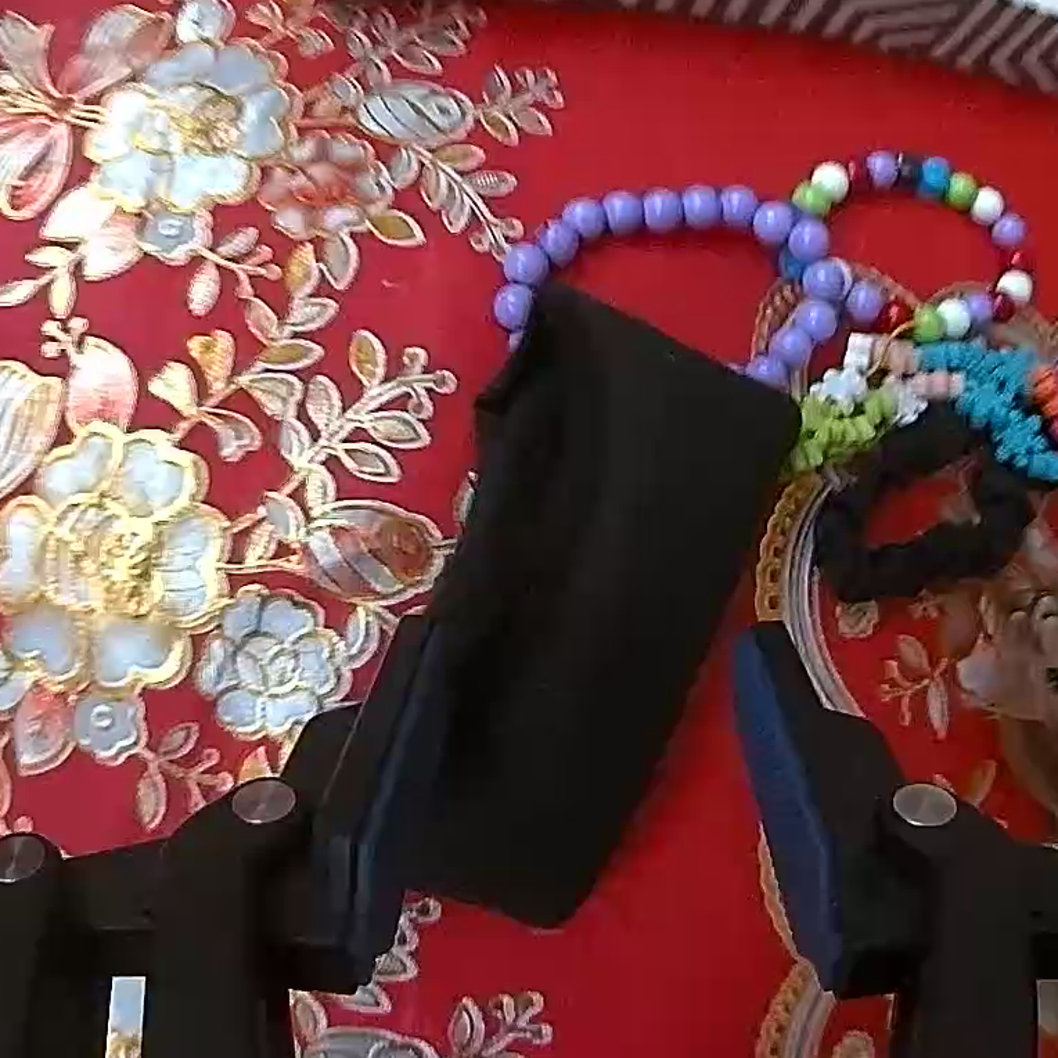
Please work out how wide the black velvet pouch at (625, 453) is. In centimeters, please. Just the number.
4.6
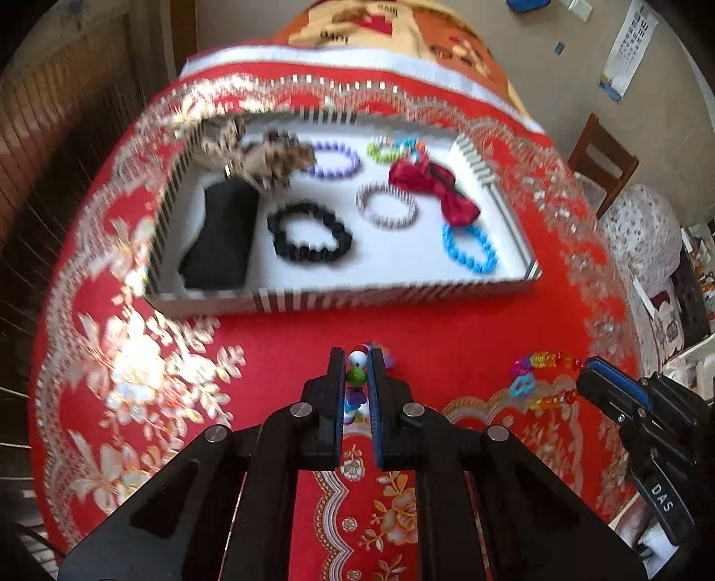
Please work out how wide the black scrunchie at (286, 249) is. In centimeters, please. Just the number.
6.1
